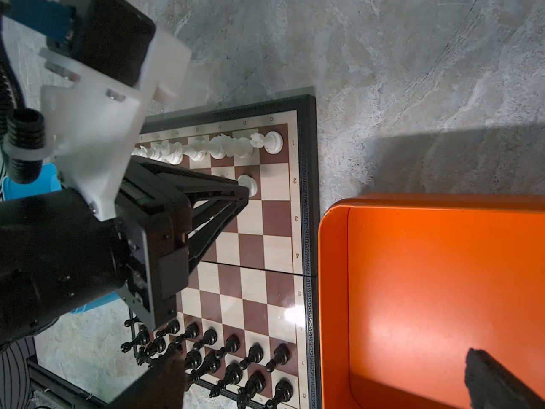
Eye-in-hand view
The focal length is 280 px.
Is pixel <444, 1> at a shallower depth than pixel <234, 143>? Yep
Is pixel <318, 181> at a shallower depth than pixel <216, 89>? Yep
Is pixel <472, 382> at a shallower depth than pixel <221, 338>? Yep
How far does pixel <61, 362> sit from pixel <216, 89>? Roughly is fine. Approx. 605 mm
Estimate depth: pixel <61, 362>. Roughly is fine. Approx. 625 mm
